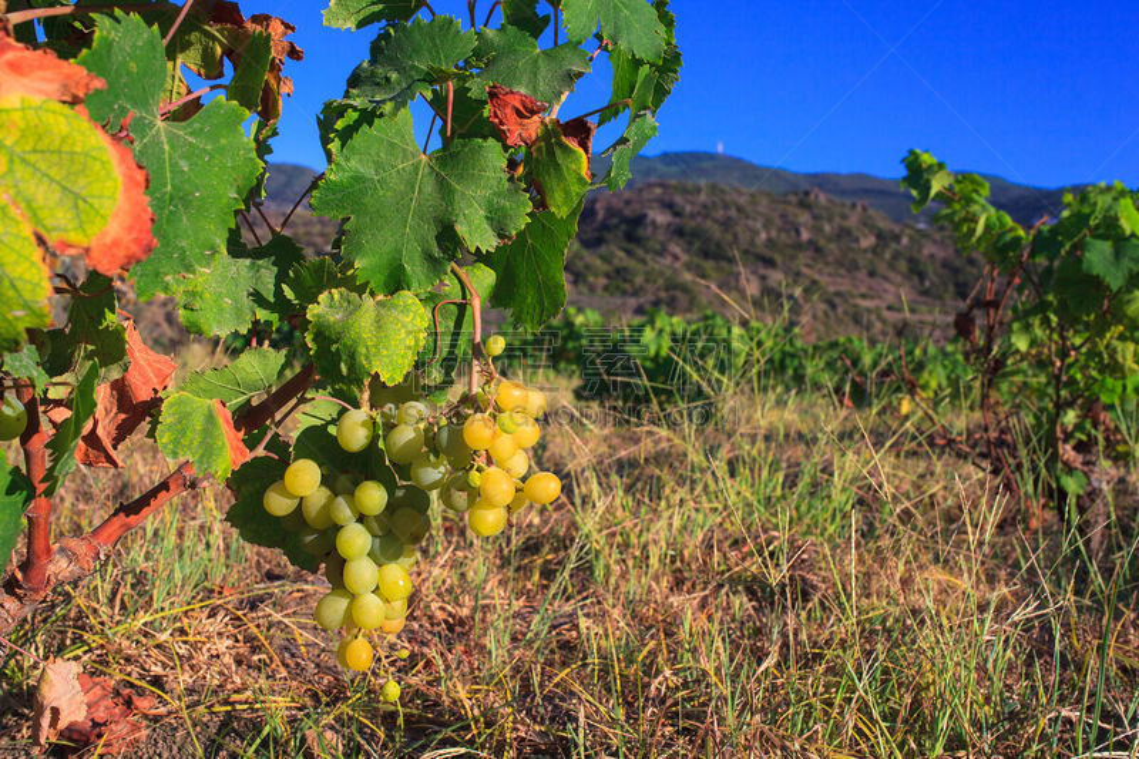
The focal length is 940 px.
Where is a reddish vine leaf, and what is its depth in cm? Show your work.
Position in the image: (126, 403)
Opposite edges: (90, 466), (153, 351)
Apparent size = √((153 - 90)² + (466 - 351)²) = 131 px
True size ≈ 7.8 cm
Distance from the camera = focal length · true size / apparent size = 940 · 7.8 / 131 = 56.0 cm
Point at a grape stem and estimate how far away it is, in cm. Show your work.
Position in the image: (476, 325)
Opposite edges: (457, 264), (477, 392)
Apparent size = √((477 - 457)² + (392 - 264)²) = 130 px
True size ≈ 6.7 cm
Distance from the camera = focal length · true size / apparent size = 940 · 6.7 / 130 = 48.4 cm
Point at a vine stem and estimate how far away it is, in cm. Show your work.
Position in the image: (39, 486)
Opposite edges: (30, 385), (39, 591)
Apparent size = √((39 - 30)² + (591 - 385)²) = 206 px
True size ≈ 11.6 cm
Distance from the camera = focal length · true size / apparent size = 940 · 11.6 / 206 = 52.9 cm
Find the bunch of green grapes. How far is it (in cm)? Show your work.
Position in the image: (405, 497)
Opposite edges: (316, 605), (524, 386)
Apparent size = √((524 - 316)² + (605 - 386)²) = 302 px
True size ≈ 16.2 cm
Distance from the camera = focal length · true size / apparent size = 940 · 16.2 / 302 = 50.4 cm
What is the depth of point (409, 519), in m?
0.52
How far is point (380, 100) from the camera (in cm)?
47.4
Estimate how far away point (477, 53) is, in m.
0.49
